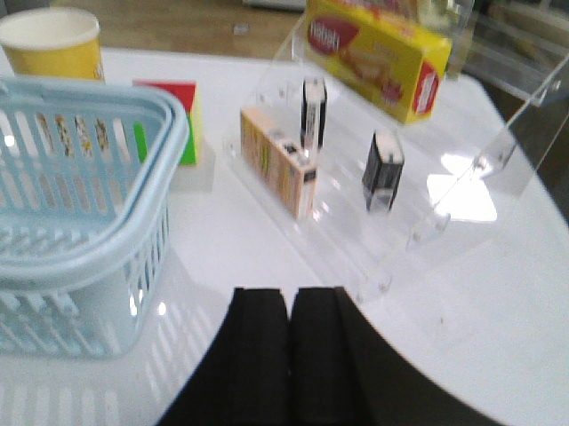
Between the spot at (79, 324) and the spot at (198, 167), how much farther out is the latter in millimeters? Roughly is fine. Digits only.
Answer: 282
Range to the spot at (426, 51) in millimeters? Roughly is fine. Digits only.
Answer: 401
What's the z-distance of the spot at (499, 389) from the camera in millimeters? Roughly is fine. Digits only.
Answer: 409
